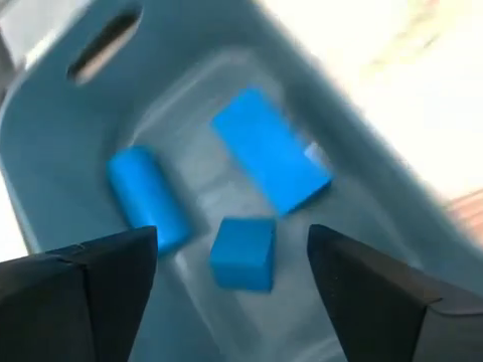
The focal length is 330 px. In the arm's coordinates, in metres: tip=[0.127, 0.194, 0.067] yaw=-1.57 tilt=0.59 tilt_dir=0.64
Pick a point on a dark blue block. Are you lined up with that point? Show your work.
Dark blue block: at (242, 255)
Where the gripper would land: (271, 233)
Error right in the image ≈ -0.015 m
Error up in the image ≈ -0.012 m
Image right, in the arm's axes = (cos(yaw), sin(yaw)) = (cos(-1.57), sin(-1.57)) = (0.001, -1.000)
Image up, in the arm's axes = (-sin(yaw), cos(yaw)) = (1.000, 0.001)
Move = error right · image right + error up · image up = -0.015 · (0.001, -1.000) + (-0.012) · (1.000, 0.001) = (-0.012, 0.015) m
New position = tip + move = (0.127, 0.194) + (-0.012, 0.015) = (0.115, 0.209) m
Distance to move = √((-0.012)² + 0.015²) = 0.019 m
Lined up (within 0.02 m)? 0.019 < 0.02, so yes
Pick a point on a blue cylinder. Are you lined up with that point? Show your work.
Blue cylinder: at (150, 204)
Where the gripper would land: (271, 233)
Error right in the image ≈ -0.069 m
Error up in the image ≈ 0.017 m
Image right, in the arm's axes = (cos(yaw), sin(yaw)) = (cos(-1.57), sin(-1.57)) = (0.001, -1.000)
Image up, in the arm's axes = (-sin(yaw), cos(yaw)) = (1.000, 0.001)
Move = error right · image right + error up · image up = -0.069 · (0.001, -1.000) + 0.017 · (1.000, 0.001) = (0.017, 0.069) m
New position = tip + move = (0.127, 0.194) + (0.017, 0.069) = (0.144, 0.263) m
Distance to move = √(0.017² + 0.069²) = 0.071 m
Lined up (within 0.02 m)? 0.071 ≥ 0.02, so no
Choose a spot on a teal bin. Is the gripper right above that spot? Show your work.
Teal bin: at (205, 49)
Where the gripper would land: (271, 233)
Error right in the image ≈ -0.034 m
Error up in the image ≈ 0.109 m
Image right, in the arm's axes = (cos(yaw), sin(yaw)) = (cos(-1.57), sin(-1.57)) = (0.001, -1.000)
Image up, in the arm's axes = (-sin(yaw), cos(yaw)) = (1.000, 0.001)
Move = error right · image right + error up · image up = -0.034 · (0.001, -1.000) + 0.109 · (1.000, 0.001) = (0.109, 0.034) m
New position = tip + move = (0.127, 0.194) + (0.109, 0.034) = (0.236, 0.228) m
Distance to move = √(0.109² + 0.034²) = 0.114 m
Lined up (within 0.02 m)? 0.114 ≥ 0.02, so no
